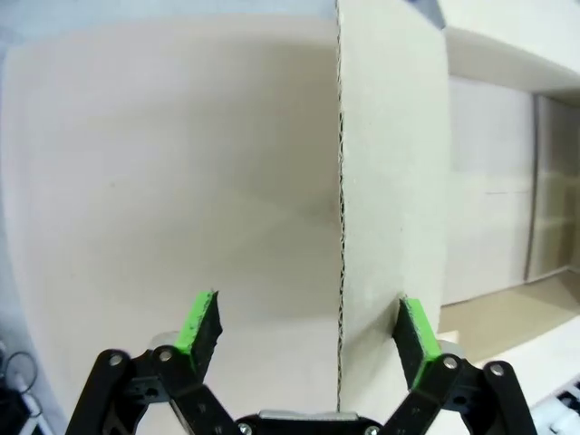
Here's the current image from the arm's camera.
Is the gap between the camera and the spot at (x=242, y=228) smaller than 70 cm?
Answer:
Yes.
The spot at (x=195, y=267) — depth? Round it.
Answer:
28 cm.
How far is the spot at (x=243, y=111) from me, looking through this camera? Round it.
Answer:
26 cm, roughly.
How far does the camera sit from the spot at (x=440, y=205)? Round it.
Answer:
15 cm, roughly.
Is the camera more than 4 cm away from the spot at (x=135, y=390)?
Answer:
Yes.
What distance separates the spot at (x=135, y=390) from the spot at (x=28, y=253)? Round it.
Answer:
Somewhere around 26 cm.
